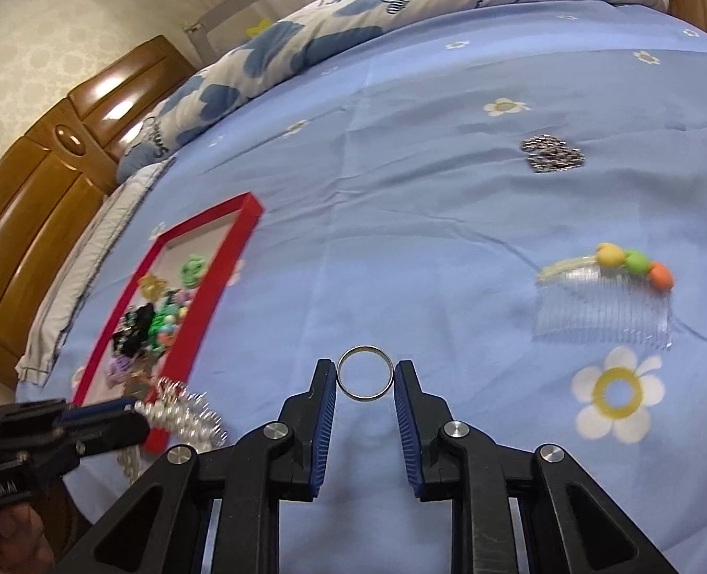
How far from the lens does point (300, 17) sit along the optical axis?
2.306 ft

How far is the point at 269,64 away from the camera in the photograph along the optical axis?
2.408 feet

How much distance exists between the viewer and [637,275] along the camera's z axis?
0.116 metres

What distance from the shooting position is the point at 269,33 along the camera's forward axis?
0.718 meters

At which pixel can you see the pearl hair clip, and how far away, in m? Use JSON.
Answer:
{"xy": [182, 416], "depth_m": 0.145}

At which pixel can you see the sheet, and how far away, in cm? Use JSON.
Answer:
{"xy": [434, 219], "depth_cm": 22.3}

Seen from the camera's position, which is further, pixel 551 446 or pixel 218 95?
pixel 218 95

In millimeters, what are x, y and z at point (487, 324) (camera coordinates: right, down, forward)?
(70, 20, 158)

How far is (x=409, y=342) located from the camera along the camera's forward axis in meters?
0.173

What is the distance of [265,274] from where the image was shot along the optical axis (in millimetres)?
273

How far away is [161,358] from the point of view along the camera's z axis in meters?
0.268

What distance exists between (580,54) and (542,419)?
49.3 cm

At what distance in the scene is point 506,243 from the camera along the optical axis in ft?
0.597

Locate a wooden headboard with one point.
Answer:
(42,178)

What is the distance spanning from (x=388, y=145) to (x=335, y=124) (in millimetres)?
136

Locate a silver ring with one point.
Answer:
(364, 372)

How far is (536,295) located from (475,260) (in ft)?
0.152

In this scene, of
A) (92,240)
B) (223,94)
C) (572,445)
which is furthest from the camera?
(223,94)

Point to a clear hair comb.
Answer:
(605, 314)

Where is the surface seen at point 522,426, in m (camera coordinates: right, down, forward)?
(0.073, 0.061, 0.117)

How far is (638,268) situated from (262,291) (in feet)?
0.862

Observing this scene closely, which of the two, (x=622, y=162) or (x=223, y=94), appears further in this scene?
(x=223, y=94)
